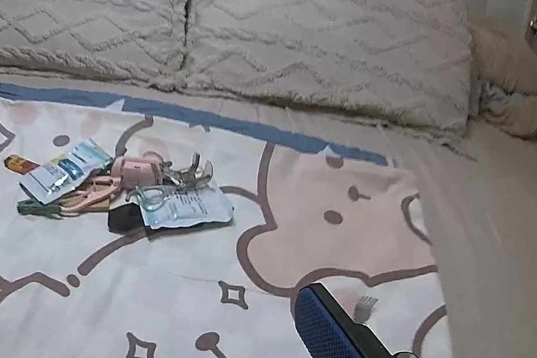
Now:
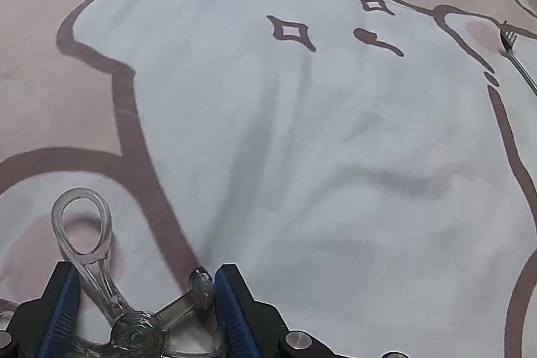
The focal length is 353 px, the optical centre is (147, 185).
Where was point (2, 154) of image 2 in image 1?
out of view
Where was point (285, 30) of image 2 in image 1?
[136, 351]
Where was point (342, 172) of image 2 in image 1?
out of view
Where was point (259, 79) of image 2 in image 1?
out of view
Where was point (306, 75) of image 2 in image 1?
out of view
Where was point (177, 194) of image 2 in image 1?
out of view
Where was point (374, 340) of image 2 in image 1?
out of view
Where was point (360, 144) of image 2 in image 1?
out of view
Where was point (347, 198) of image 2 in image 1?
out of view
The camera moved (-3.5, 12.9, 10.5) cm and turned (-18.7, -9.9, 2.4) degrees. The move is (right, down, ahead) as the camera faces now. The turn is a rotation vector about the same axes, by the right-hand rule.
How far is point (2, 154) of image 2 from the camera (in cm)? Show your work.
Match in image 1: out of view, so can't triangulate
Depth ≈ 15.2 cm
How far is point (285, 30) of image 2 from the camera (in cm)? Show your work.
Match in image 1: (136, 351)
Lens distortion: too large to triangulate
Depth ≈ 17.8 cm
